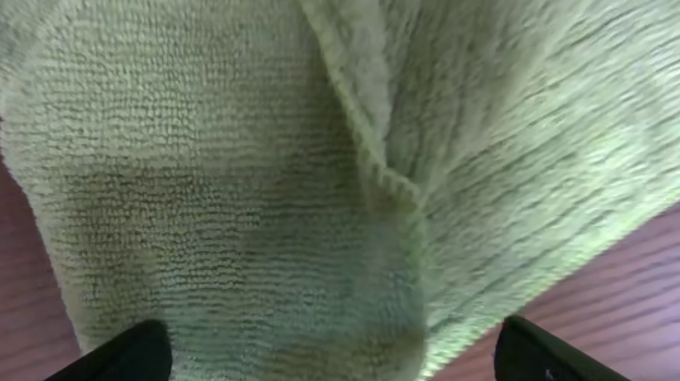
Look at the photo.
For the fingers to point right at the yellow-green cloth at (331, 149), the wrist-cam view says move up.
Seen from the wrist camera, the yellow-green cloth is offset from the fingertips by 0.2 cm right.
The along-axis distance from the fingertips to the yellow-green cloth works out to 2.6 cm.
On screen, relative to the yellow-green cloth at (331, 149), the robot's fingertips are lower.
